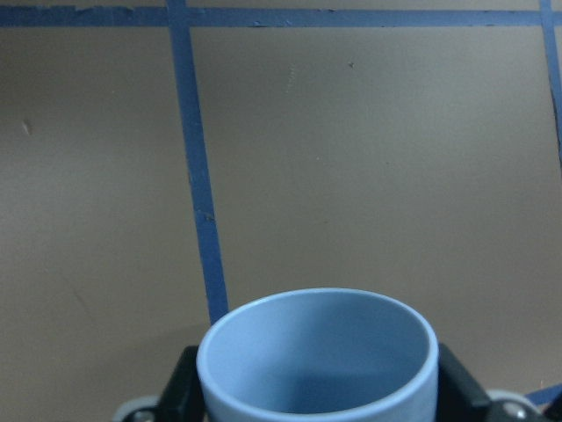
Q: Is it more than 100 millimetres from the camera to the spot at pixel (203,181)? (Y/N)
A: Y
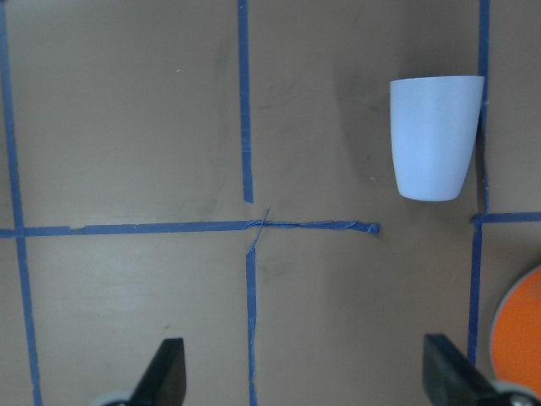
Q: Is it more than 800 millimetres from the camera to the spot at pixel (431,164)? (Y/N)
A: N
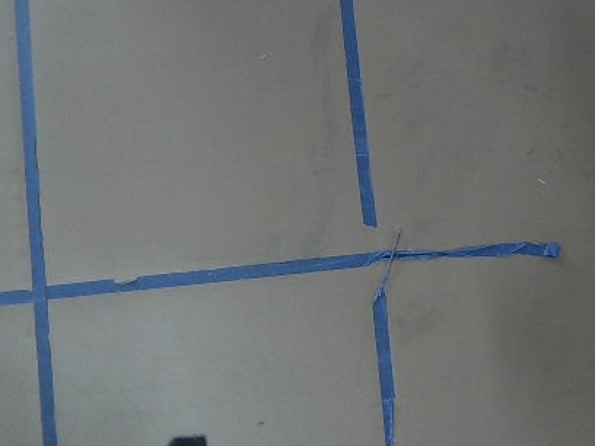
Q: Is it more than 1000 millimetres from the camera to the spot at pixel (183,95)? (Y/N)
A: N
